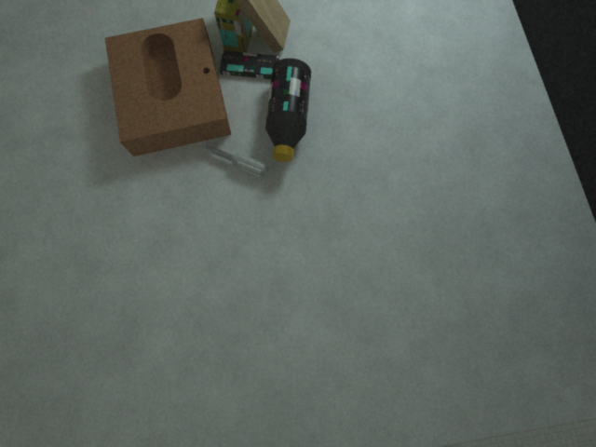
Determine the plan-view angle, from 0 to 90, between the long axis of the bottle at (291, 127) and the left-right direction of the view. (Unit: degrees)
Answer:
85
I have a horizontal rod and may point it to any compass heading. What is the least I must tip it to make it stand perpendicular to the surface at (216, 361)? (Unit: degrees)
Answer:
90
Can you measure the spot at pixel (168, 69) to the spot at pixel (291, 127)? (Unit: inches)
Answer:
9.3
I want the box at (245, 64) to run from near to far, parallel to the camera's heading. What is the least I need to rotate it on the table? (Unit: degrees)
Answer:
84
